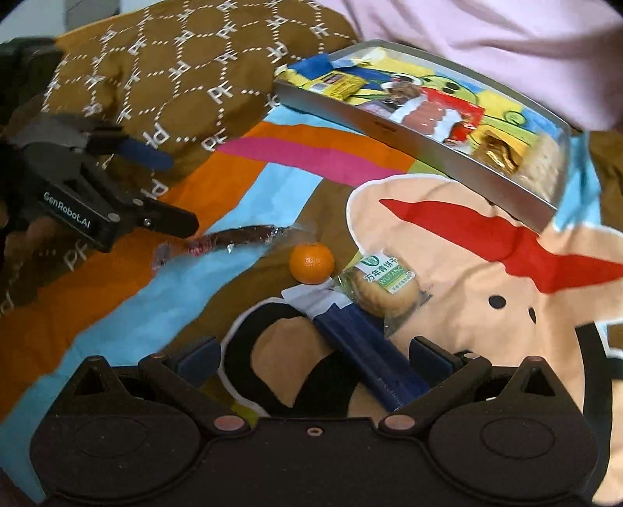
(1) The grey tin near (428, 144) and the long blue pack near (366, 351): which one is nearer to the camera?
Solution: The long blue pack is closer.
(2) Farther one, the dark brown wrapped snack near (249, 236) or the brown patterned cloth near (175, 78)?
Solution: Farther: the brown patterned cloth
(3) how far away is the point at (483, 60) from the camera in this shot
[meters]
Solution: It's 0.323 meters away.
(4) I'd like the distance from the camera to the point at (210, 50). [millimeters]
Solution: Depth: 313 millimeters.
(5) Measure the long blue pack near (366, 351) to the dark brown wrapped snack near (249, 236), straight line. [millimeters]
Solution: It comes to 133 millimeters.
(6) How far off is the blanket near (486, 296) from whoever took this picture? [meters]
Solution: The blanket near (486, 296) sits about 0.190 meters away.
